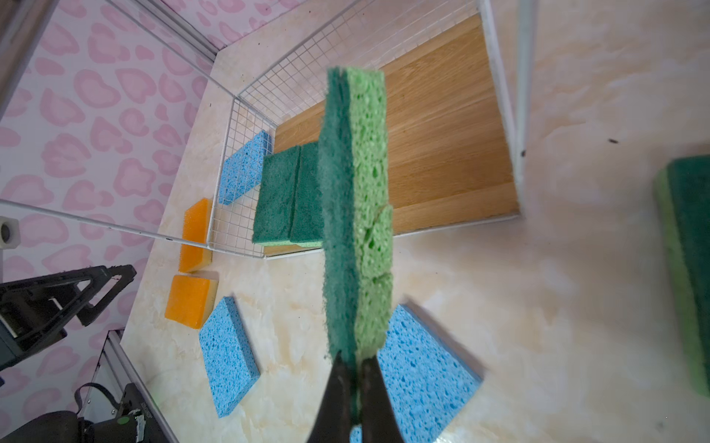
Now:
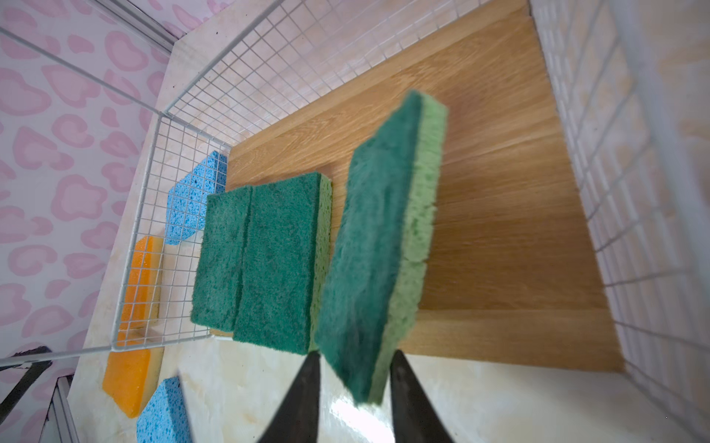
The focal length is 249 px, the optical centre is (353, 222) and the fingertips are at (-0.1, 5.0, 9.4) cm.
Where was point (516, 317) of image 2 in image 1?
[468, 195]
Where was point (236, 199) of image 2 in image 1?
[288, 156]
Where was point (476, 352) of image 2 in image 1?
[446, 219]
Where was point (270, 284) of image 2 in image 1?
[316, 202]
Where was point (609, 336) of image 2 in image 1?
[513, 194]
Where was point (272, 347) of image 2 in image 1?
[319, 239]
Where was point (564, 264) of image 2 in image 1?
[494, 163]
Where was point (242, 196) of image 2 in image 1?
[293, 153]
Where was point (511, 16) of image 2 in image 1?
[473, 30]
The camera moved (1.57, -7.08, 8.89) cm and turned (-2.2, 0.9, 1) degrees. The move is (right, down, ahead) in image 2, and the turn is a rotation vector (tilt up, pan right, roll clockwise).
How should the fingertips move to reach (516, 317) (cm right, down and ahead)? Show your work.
In image 1: (468, 195)
Lens distortion: small
Without the rotation = (468, 195) rotated by (2.2, -0.9, -1) degrees = (463, 184)
Shift in y = 184 - 317 = -133 px
Pixels from centre = 184 - 222 = -38 px
Depth = (focal length · move down - pixels from centre · move ahead) / shift = (249 · (-7.08) - (-38) · 8.89) / (-133) = (-1762.92 - (-337.82)) / (-133) = -1425.1 / (-133) = 10.7 cm
Right of the camera ≈ 7.0 cm
Down from the camera ≈ 3.8 cm
From the fingertips = (right, down, depth) - fingertips = (7.0, 3.8, 10.7) - (-0.1, 5.0, 9.4) = (7.1, -1.2, 1.3) cm
Between the fingers? no
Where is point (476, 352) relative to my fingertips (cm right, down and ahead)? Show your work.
In image 1: (446, 219)
Lens distortion: small
Without the rotation = (446, 219) rotated by (2.2, -0.9, -1) degrees = (442, 208)
Shift in y = 208 - 352 = -144 px
Pixels from centre = 208 - 222 = -14 px
Depth = (focal length · move down - pixels from centre · move ahead) / shift = (249 · (-7.08) - (-14) · 8.89) / (-144) = (-1762.92 - (-124.46)) / (-144) = -1638.46 / (-144) = 11.4 cm
Right of the camera ≈ 5.6 cm
Down from the camera ≈ 5.6 cm
From the fingertips = (right, down, depth) - fingertips = (5.6, 5.6, 11.4) - (-0.1, 5.0, 9.4) = (5.7, 0.6, 2.0) cm
Between the fingers? no
